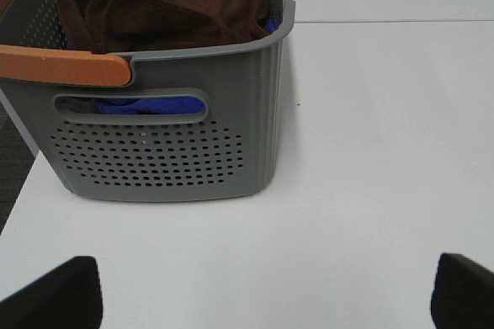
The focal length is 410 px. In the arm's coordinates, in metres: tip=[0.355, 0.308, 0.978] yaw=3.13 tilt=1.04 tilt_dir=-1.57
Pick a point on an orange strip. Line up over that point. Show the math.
Orange strip: pixel (63, 65)
Where the gripper would land: below the picture
Offset right in the picture ≈ -0.143 m
Offset up in the picture ≈ 0.194 m
Picture right, in the arm's axes = (cos(yaw), sin(yaw)) = (cos(3.13), sin(3.13)) = (-1.000, 0.012)
Picture up, in the arm's axes = (-sin(yaw), cos(yaw)) = (-0.012, -1.000)
Move = offset right × picture right + offset up × picture up = -0.143 × (-1.000, 0.012) + 0.194 × (-0.012, -1.000) = (0.141, -0.196) m
Target = tip + move = (0.355, 0.308) + (0.141, -0.196) = (0.496, 0.112) m
Distance to move = √(0.141² + (-0.196)²) = 0.241 m
Lined up already (within 0.02 m)? 0.241 ≥ 0.02, so no
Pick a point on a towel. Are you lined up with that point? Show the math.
Towel: pixel (160, 16)
Where the gripper would land: below the picture
Offset right in the picture ≈ -0.115 m
Offset up in the picture ≈ 0.367 m
Picture right, in the arm's axes = (cos(yaw), sin(yaw)) = (cos(3.13), sin(3.13)) = (-1.000, 0.012)
Picture up, in the arm's axes = (-sin(yaw), cos(yaw)) = (-0.012, -1.000)
Move = offset right × picture right + offset up × picture up = -0.115 × (-1.000, 0.012) + 0.367 × (-0.012, -1.000) = (0.111, -0.368) m
Target = tip + move = (0.355, 0.308) + (0.111, -0.368) = (0.466, -0.060) m
Distance to move = √(0.111² + (-0.368)²) = 0.384 m
Lined up (within 0.02 m)? 0.384 ≥ 0.02, so no
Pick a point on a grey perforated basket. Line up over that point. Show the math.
Grey perforated basket: pixel (160, 160)
Where the gripper would land: below the picture
Offset right in the picture ≈ -0.099 m
Offset up in the picture ≈ 0.203 m
Picture right, in the arm's axes = (cos(yaw), sin(yaw)) = (cos(3.13), sin(3.13)) = (-1.000, 0.012)
Picture up, in the arm's axes = (-sin(yaw), cos(yaw)) = (-0.012, -1.000)
Move = offset right × picture right + offset up × picture up = -0.099 × (-1.000, 0.012) + 0.203 × (-0.012, -1.000) = (0.097, -0.204) m
Target = tip + move = (0.355, 0.308) + (0.097, -0.204) = (0.452, 0.104) m
Distance to move = √(0.097² + (-0.204)²) = 0.226 m
Lined up already (within 0.02 m)? 0.226 ≥ 0.02, so no
